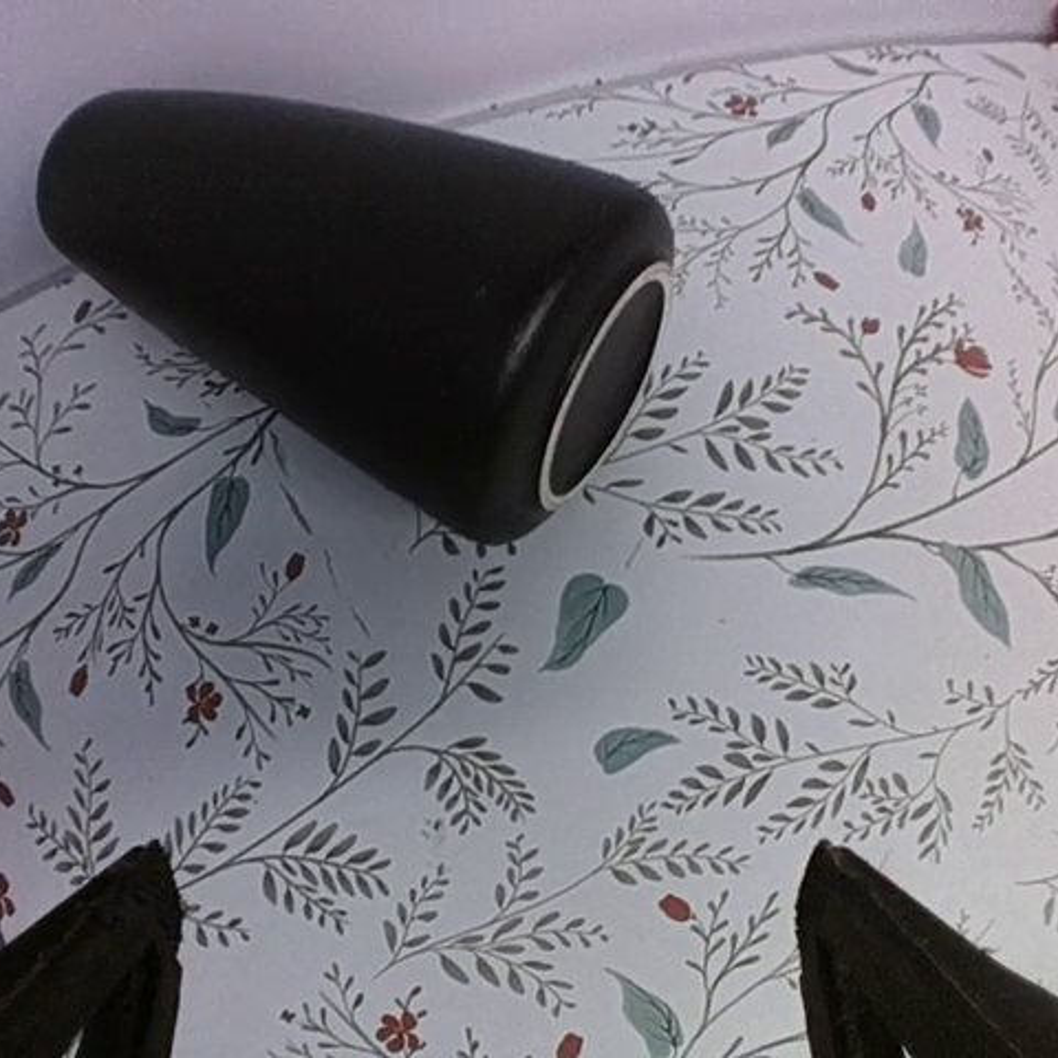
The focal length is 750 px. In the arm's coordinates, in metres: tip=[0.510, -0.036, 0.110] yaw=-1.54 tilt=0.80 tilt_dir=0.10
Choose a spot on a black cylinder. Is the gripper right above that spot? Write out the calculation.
Black cylinder: pixel (446, 298)
Spot straight below the gripper: (520, 842)
Offset right in the image ≈ -0.008 m
Offset up in the image ≈ 0.103 m
Image right, in the arm's axes = (cos(yaw), sin(yaw)) = (cos(-1.54), sin(-1.54)) = (0.031, -1.000)
Image up, in the arm's axes = (-sin(yaw), cos(yaw)) = (1.000, 0.031)
Move = offset right · image right + offset up · image up = -0.008 · (0.031, -1.000) + 0.103 · (1.000, 0.031) = (0.103, 0.011) m
Goal = tip + move = (0.510, -0.036) + (0.103, 0.011) = (0.613, -0.025) m
Distance to move = √(0.103² + 0.011²) = 0.104 m
Lined up (within 0.02 m)? 0.104 ≥ 0.02, so no
